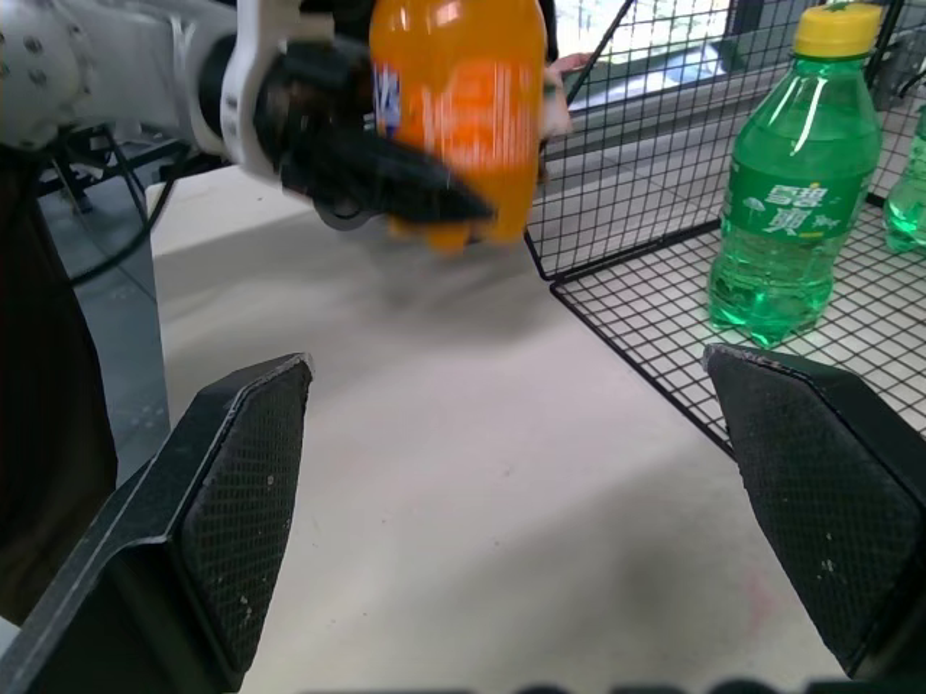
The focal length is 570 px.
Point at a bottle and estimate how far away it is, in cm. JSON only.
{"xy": [808, 148], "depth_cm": 24.4}
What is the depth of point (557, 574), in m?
0.211
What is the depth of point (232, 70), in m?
0.234
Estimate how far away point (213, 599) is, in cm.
6.2
